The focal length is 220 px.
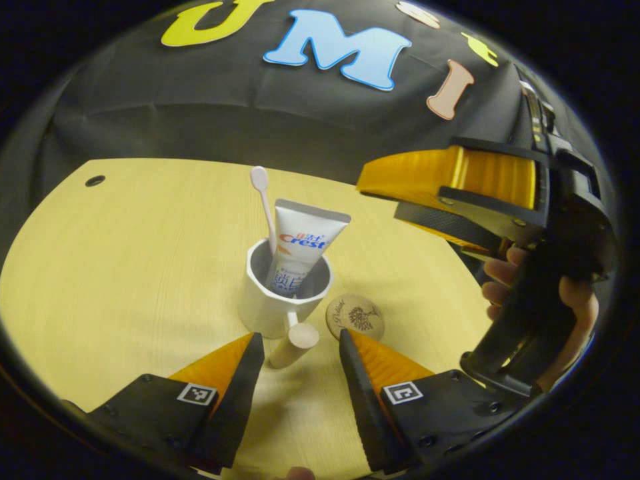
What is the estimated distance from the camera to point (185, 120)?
0.396 m

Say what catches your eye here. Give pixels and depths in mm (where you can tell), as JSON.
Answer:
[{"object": "toothbrush", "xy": [263, 203]}, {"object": "round wooden coaster", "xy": [355, 318], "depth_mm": 286}, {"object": "white cup", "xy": [280, 302], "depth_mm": 161}, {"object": "toothpaste", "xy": [302, 247], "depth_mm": 155}, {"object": "desk", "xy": [129, 267], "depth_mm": 197}]

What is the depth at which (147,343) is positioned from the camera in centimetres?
14.4

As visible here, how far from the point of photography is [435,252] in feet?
1.776

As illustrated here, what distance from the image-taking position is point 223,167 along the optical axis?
479 millimetres

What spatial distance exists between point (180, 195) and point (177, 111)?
1.027ft

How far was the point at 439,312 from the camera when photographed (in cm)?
36.0

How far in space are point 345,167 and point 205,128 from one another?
431 mm

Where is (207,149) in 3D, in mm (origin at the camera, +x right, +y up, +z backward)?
(-302, 291, -481)

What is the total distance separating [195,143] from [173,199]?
0.858 ft

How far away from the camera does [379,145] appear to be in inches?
23.22

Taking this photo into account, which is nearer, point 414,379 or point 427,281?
point 414,379

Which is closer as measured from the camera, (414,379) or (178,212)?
(414,379)

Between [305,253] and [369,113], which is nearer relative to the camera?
[305,253]

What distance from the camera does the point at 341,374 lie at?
0.211 meters

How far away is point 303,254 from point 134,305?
0.216 meters

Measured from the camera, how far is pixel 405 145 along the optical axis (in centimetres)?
58.4

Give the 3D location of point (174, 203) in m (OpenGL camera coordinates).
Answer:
(-0.263, 0.079, -0.318)
